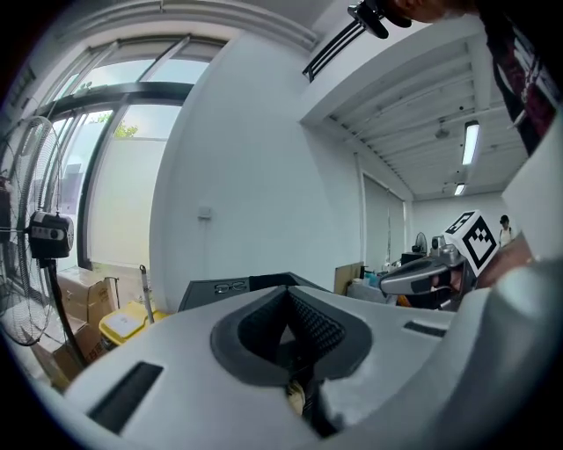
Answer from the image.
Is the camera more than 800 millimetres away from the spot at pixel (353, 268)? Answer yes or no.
yes
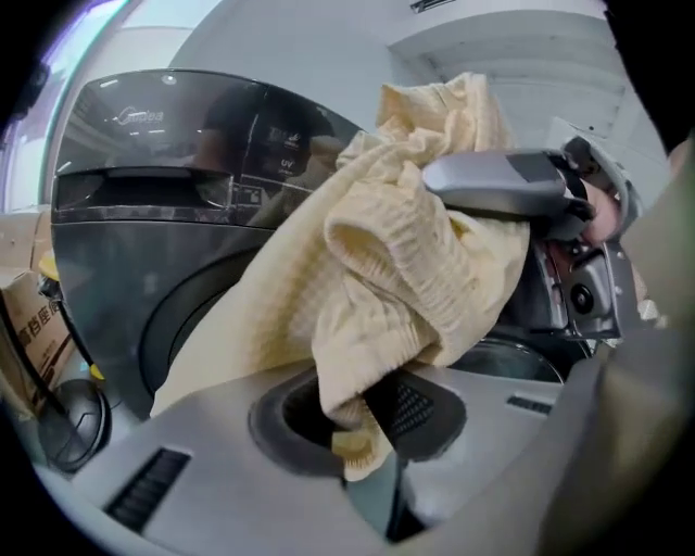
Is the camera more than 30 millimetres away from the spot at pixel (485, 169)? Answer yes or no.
yes
